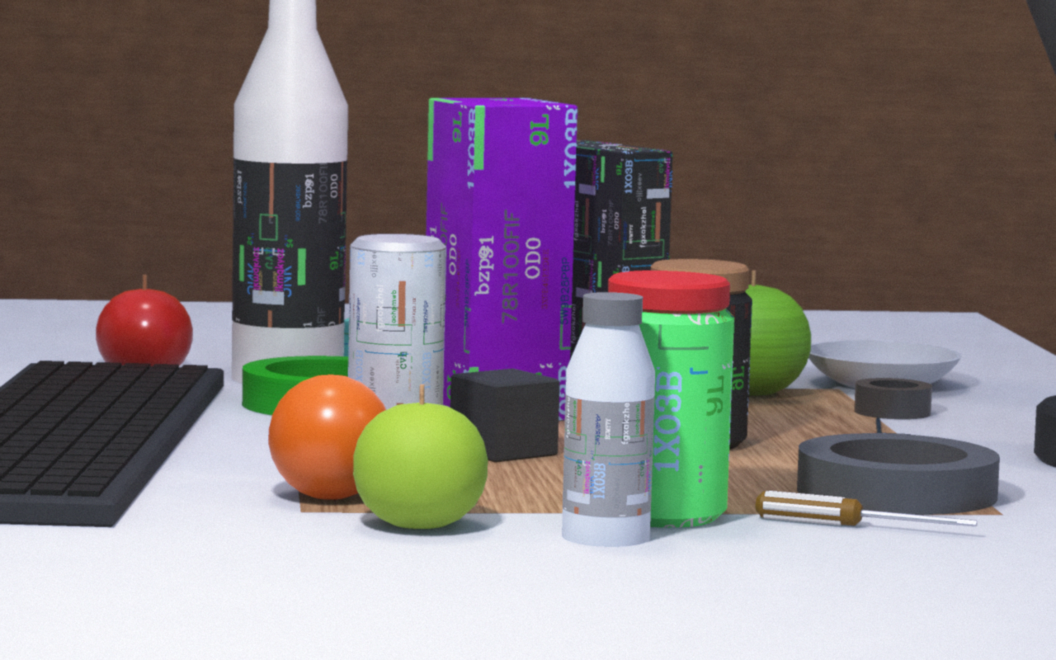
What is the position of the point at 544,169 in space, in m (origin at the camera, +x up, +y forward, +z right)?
(0.099, 1.691, 0.010)

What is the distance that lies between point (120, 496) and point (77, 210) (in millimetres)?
3304

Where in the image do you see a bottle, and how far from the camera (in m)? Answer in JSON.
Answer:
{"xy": [609, 426], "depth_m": 1.361}

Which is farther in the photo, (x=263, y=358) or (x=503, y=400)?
(x=263, y=358)

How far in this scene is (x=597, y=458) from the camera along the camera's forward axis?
1.36 m

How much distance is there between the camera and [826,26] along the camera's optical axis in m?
4.33

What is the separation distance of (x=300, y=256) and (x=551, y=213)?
0.20 m

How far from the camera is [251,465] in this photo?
155.4cm

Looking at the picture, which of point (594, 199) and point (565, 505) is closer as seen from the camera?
point (565, 505)

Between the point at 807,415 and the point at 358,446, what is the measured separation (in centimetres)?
46.2

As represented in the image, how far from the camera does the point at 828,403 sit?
181.7 centimetres

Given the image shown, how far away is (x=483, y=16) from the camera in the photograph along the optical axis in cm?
445.0

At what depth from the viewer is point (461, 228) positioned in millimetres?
1691

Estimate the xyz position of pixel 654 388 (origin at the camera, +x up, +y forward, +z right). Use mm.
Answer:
(-30, 1381, 64)

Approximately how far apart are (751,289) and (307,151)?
0.31 metres

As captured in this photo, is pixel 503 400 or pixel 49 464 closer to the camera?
pixel 49 464

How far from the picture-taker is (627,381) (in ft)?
4.46

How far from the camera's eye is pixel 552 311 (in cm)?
170.8
